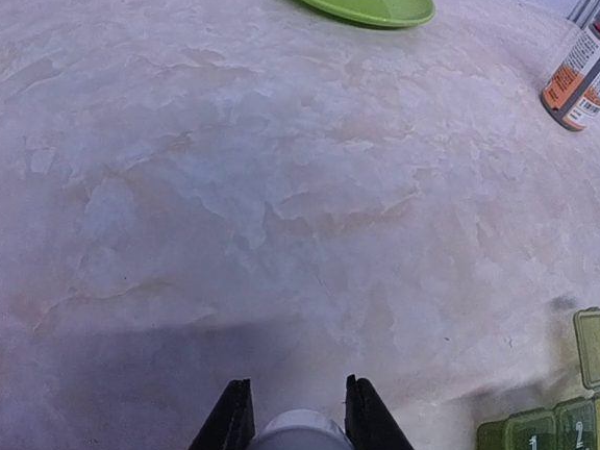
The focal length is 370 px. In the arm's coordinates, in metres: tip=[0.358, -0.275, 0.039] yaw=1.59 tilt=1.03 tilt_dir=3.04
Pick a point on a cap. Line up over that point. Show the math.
Cap: at (295, 439)
Going straight down, the gripper lands at: (282, 401)
Gap right in the picture: about -0.004 m
Gap up in the picture: about -0.012 m
Picture right, in the arm's axes = (cos(yaw), sin(yaw)) = (cos(1.59), sin(1.59)) = (-0.019, 1.000)
Picture up, in the arm's axes = (-sin(yaw), cos(yaw)) = (-1.000, -0.019)
Move = gap right * picture right + gap up * picture up = -0.004 * (-0.019, 1.000) + (-0.012) * (-1.000, -0.019) = (0.012, -0.004) m
New position = tip + move = (0.358, -0.275) + (0.012, -0.004) = (0.370, -0.279) m
Length of the move = sqrt(0.012^2 + (-0.004)^2) = 0.013 m
Lined up already (within 0.02 m)? 0.013 < 0.02, so yes
